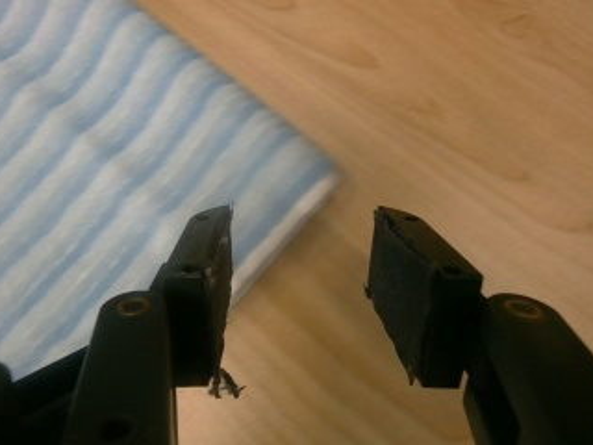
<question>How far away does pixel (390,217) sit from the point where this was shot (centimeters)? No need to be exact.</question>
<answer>Approximately 10 cm.</answer>
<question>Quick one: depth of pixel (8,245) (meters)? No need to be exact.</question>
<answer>Close to 0.17 m.</answer>
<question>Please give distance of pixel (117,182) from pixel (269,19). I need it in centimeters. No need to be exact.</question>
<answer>My estimate is 11 cm.</answer>
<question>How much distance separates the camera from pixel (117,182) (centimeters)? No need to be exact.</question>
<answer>Close to 18 cm.</answer>
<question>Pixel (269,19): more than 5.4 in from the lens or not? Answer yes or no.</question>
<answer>yes</answer>
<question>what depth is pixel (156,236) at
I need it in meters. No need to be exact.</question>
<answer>0.17 m from the camera.</answer>
